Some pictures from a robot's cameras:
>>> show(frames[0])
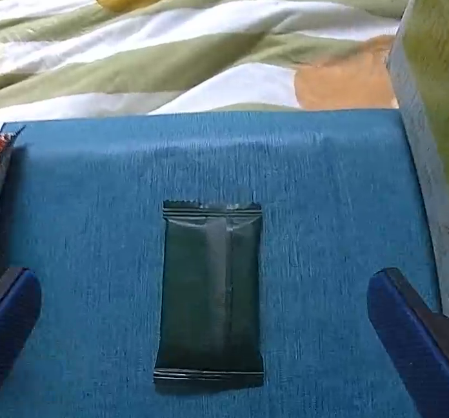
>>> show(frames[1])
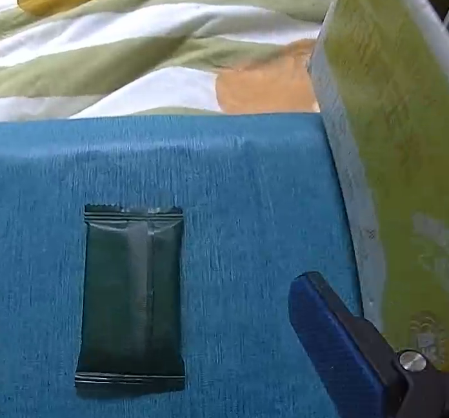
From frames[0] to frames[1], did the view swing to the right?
yes
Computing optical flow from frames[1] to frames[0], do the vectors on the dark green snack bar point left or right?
right
